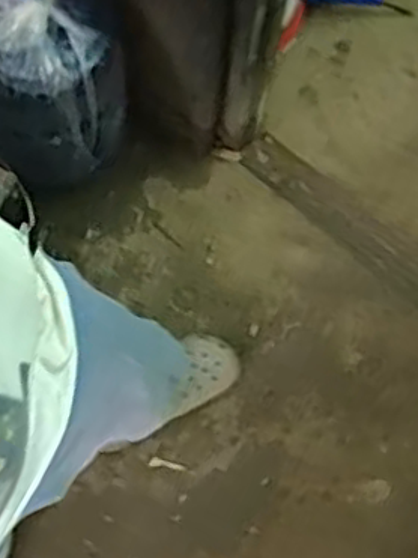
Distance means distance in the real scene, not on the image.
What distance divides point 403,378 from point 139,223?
0.548m

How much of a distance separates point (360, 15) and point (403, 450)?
82.3cm

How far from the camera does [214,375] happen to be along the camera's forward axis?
4.822 ft

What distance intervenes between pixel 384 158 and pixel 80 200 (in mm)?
579

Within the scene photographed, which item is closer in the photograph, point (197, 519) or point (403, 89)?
point (197, 519)

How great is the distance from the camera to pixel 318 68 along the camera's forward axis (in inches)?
68.17

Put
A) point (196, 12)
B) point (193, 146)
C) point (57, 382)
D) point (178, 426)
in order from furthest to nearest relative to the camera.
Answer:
point (193, 146) → point (178, 426) → point (196, 12) → point (57, 382)

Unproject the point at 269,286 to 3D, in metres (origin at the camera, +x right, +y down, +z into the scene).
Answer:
(0.108, 0.013, 1.590)

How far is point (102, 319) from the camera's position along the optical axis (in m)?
0.795

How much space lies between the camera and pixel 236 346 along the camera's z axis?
1561mm

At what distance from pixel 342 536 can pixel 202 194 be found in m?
0.648

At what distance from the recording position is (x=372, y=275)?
5.243 ft

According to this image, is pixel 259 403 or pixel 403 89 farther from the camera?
pixel 403 89

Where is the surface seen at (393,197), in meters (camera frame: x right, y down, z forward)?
(0.339, -0.151, 1.667)

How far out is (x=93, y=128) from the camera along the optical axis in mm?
1377

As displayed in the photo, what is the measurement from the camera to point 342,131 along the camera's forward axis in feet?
5.617

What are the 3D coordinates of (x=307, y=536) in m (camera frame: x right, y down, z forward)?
(0.159, 0.419, 1.453)

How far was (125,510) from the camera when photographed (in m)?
1.465

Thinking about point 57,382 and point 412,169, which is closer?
point 57,382

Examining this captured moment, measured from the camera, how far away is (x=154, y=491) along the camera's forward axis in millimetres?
1477

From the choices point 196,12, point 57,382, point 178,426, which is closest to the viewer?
point 57,382

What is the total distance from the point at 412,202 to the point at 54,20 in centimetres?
74.9

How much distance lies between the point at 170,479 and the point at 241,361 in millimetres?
236
